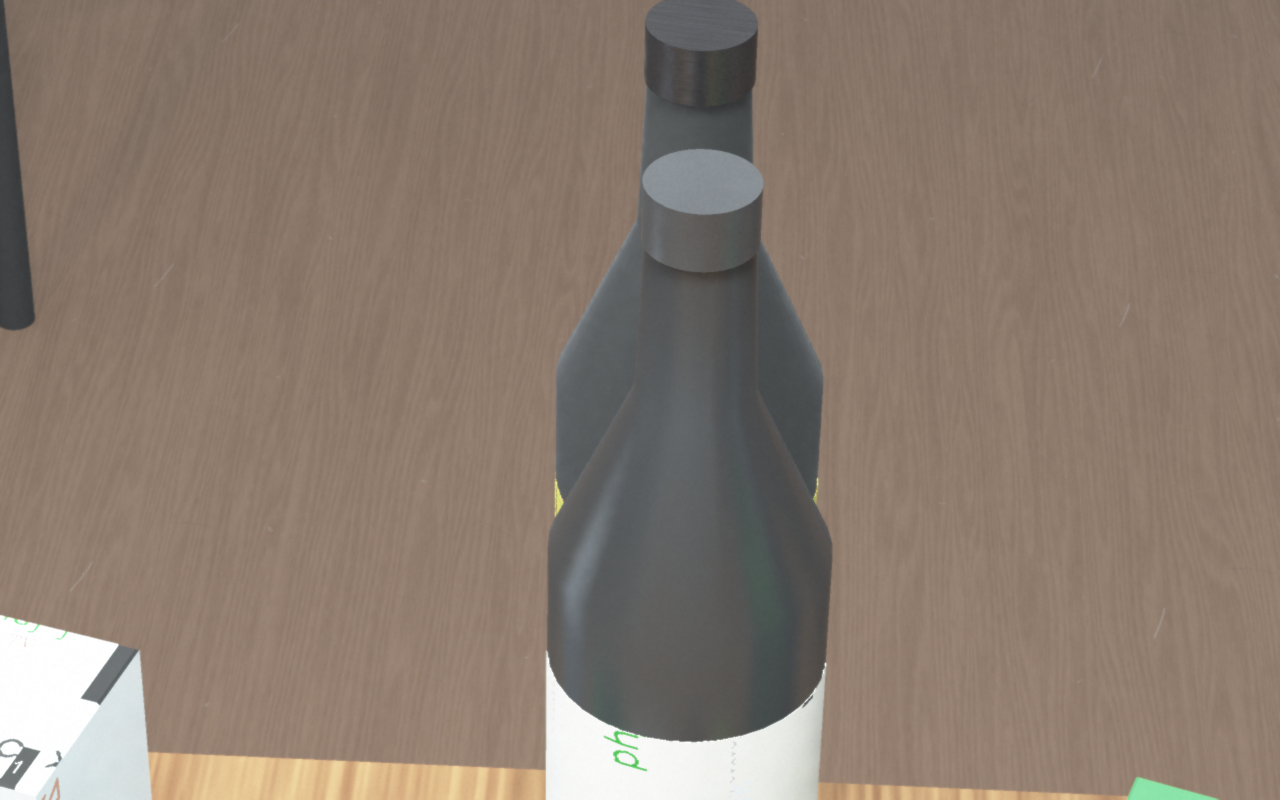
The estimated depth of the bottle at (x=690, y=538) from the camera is 91.5 centimetres.
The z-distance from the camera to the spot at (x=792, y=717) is 95.3 centimetres.
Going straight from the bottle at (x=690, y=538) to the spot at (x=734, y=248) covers 8.1 centimetres.
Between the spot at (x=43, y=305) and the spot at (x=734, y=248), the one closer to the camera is the spot at (x=734, y=248).
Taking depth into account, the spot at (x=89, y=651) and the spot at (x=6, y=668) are 2.4 centimetres apart.
